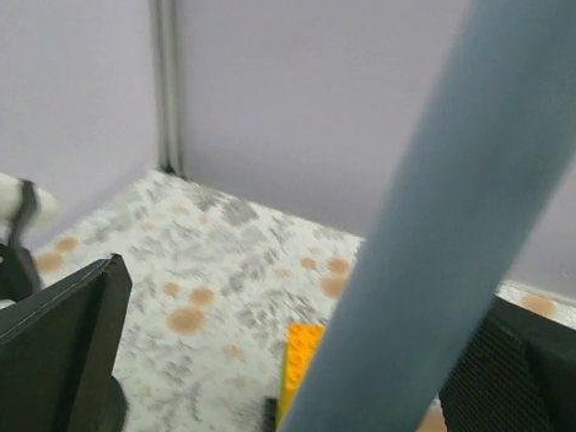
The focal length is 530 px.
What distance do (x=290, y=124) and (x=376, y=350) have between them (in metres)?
0.697

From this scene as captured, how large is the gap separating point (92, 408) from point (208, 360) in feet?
1.401

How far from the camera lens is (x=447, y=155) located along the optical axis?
7.4 centimetres

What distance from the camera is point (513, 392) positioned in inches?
3.52

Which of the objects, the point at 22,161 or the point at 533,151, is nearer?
the point at 533,151

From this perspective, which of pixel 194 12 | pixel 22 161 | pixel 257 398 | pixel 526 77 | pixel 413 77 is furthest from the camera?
pixel 194 12

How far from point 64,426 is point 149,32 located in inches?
28.89

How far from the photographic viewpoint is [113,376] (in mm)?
511

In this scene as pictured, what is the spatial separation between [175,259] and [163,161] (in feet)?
0.879

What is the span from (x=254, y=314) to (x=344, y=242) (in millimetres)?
182

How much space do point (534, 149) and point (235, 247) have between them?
63.0 cm

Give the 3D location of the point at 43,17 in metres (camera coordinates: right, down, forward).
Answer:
(-0.276, -0.224, 0.577)

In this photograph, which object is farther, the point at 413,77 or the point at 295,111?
the point at 295,111

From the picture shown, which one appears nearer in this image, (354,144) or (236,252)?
(236,252)

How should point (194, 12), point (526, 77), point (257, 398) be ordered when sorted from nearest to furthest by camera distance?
1. point (526, 77)
2. point (257, 398)
3. point (194, 12)

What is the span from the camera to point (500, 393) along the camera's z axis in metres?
0.095

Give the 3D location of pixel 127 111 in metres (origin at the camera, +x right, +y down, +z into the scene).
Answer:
(-0.235, -0.153, 0.759)

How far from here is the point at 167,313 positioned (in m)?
0.583

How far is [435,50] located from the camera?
633 millimetres

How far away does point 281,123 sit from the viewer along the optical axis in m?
0.771

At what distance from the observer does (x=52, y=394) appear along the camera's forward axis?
101mm

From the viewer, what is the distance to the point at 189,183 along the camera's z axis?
811 mm

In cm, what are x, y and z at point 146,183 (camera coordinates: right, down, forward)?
(-21.7, -5.0, 80.3)
